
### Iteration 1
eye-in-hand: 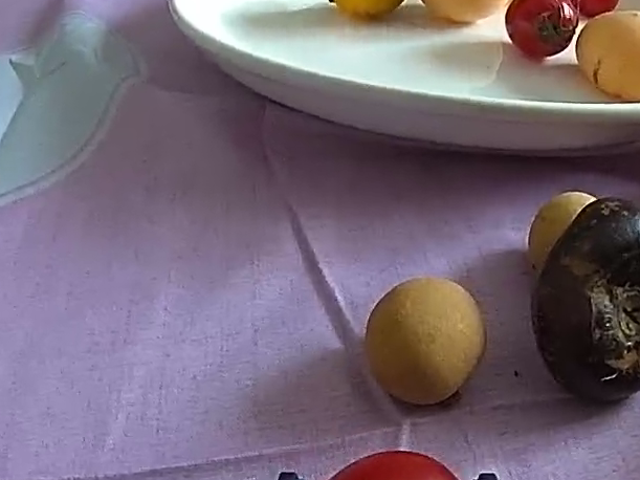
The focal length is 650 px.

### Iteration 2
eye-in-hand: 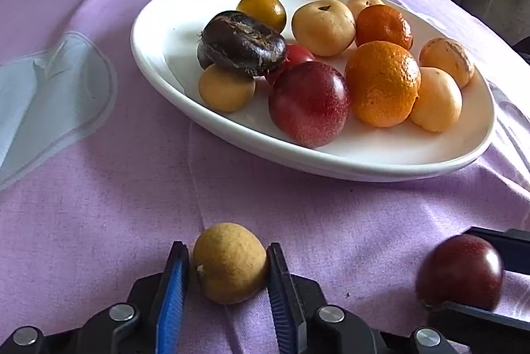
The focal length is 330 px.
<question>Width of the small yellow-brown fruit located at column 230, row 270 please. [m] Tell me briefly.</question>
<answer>Just about 0.026 m.</answer>
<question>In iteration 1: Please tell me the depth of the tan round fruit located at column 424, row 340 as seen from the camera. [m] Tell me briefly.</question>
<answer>0.139 m, roughly.</answer>
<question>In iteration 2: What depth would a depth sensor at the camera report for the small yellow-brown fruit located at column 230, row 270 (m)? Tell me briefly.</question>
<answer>The small yellow-brown fruit located at column 230, row 270 sits about 0.106 m away.</answer>
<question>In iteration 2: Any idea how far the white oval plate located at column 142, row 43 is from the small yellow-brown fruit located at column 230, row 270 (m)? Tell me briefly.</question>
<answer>Approximately 0.137 m.</answer>
